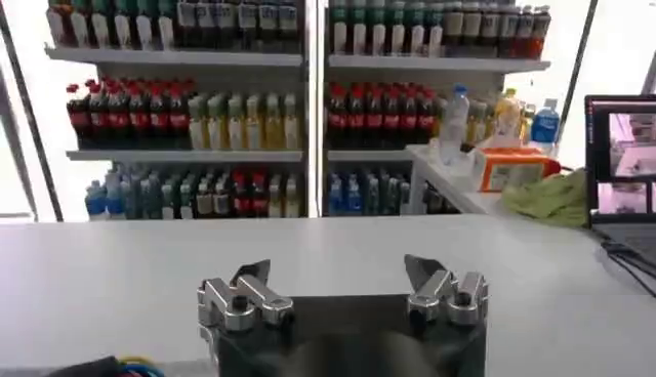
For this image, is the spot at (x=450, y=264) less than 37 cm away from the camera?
Nope.
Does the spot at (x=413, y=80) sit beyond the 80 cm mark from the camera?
Yep.
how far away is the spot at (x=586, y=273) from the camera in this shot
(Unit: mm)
~498 mm.
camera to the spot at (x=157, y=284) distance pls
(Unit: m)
~0.444 m.
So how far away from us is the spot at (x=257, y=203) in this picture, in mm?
~1392 mm.
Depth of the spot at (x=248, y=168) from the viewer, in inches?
~59.3 in.
